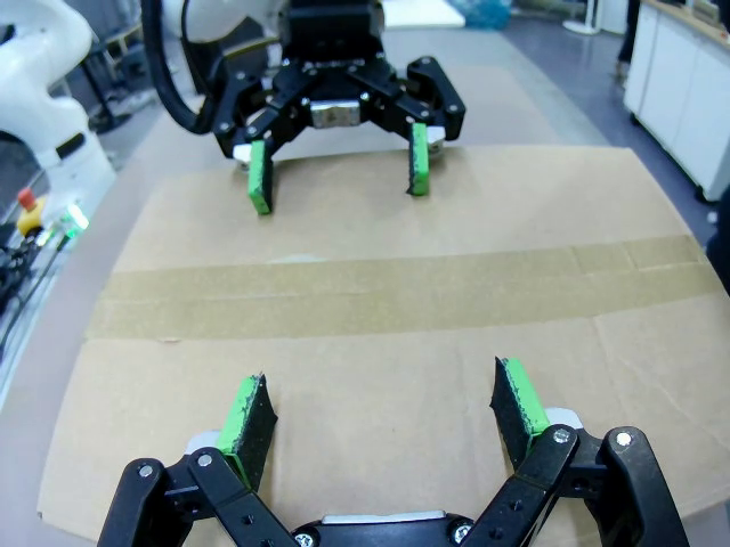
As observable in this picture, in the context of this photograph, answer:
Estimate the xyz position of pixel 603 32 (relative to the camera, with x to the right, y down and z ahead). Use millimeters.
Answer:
(2658, -2774, 3475)

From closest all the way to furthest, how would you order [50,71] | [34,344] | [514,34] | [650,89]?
1. [34,344]
2. [50,71]
3. [650,89]
4. [514,34]

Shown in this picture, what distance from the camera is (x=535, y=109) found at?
1.690 feet

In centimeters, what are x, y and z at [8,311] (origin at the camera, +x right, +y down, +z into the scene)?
(-63.3, 5.3, 54.2)

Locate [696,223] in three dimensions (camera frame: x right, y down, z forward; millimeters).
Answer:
(1548, -271, 1487)

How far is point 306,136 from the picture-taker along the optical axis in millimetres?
504

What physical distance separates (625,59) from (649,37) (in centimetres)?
103.6

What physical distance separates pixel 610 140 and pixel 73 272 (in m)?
2.44

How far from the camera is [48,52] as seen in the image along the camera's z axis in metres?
0.42

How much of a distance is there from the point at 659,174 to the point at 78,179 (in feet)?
7.75

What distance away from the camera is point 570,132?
1988 mm

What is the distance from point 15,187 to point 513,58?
4001 mm

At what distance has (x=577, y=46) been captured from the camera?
119.77 inches

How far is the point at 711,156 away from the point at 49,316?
2.38m

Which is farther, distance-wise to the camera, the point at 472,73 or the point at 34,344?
the point at 472,73

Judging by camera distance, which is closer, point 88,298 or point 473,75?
point 88,298

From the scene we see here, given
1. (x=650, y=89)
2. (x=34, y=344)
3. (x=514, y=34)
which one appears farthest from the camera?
(x=514, y=34)

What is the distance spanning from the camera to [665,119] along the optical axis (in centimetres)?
175.8

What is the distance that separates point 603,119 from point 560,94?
1.212 ft

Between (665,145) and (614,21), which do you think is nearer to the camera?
(665,145)

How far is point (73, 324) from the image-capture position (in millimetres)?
334

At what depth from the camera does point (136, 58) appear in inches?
115.34

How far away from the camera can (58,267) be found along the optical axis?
55.3 centimetres
